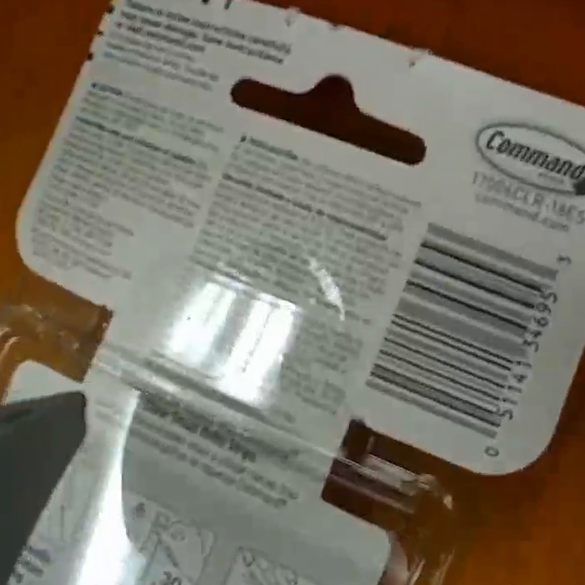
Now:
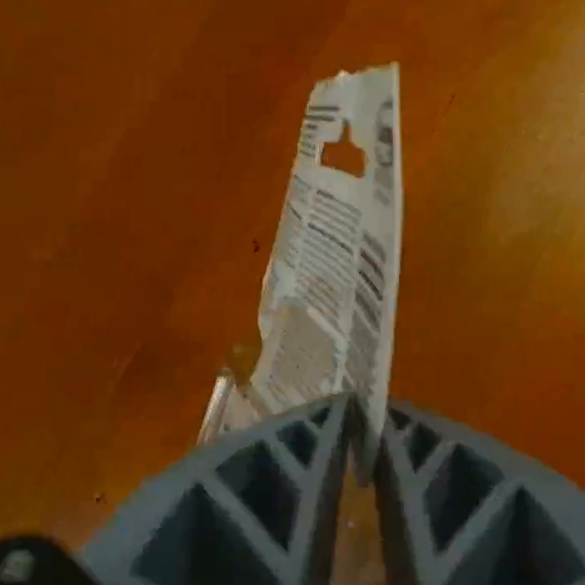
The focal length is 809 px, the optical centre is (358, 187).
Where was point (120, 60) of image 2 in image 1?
out of view
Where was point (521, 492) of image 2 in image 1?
on the gripper
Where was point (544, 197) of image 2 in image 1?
out of view
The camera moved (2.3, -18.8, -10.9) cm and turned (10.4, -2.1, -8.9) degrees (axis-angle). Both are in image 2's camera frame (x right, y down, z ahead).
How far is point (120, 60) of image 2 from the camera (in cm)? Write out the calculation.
Match in image 1: out of view, so can't triangulate
Estimated depth ≈ 28.1 cm
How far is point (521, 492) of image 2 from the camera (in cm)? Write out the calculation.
Match in image 1: it moves with the camera, so can't triangulate
Estimated depth ≈ 8.9 cm
